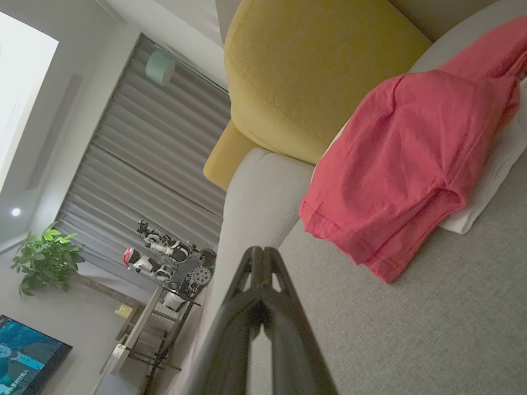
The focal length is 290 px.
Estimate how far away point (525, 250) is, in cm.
16.3
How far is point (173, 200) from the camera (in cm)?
381.1
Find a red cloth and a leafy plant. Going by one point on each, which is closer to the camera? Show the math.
Red cloth: at (397, 172), depth ≈ 22.6 cm
Leafy plant: at (48, 257), depth ≈ 309.3 cm
Depths: 22.6 < 309.3
Answer: red cloth
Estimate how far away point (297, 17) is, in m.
0.515
